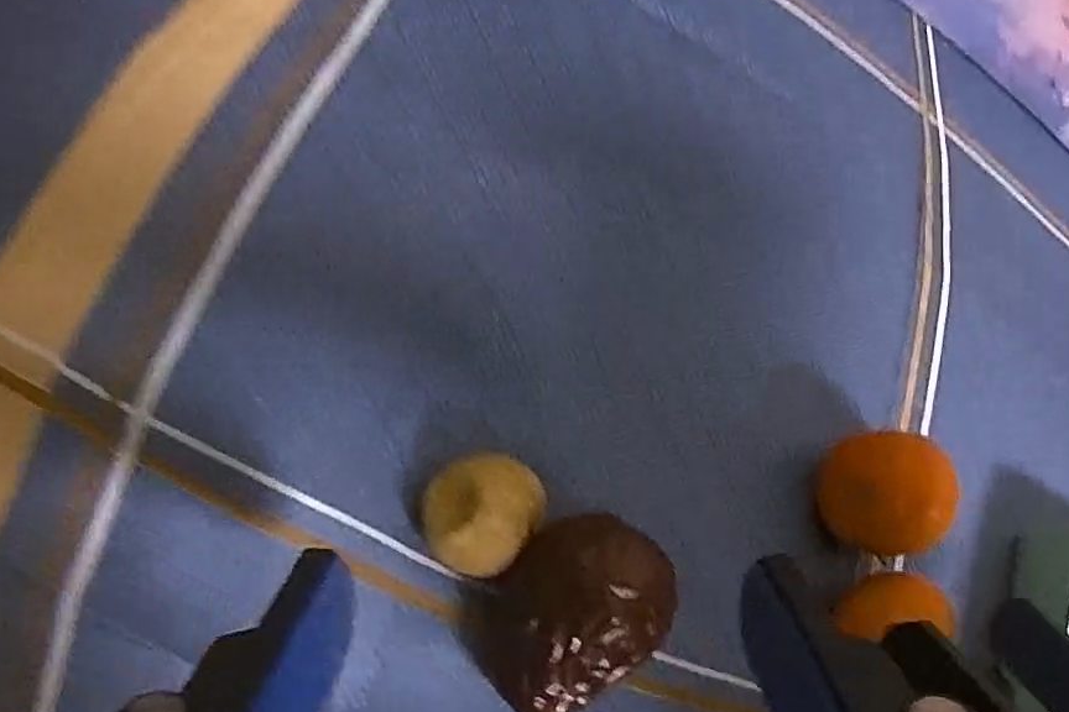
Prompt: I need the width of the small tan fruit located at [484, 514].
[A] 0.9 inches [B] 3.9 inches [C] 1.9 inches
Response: A

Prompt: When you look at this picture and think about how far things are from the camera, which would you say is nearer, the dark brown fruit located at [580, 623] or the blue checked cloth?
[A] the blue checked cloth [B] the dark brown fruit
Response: B

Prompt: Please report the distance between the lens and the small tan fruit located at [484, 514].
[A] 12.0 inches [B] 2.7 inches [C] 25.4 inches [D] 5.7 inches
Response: D

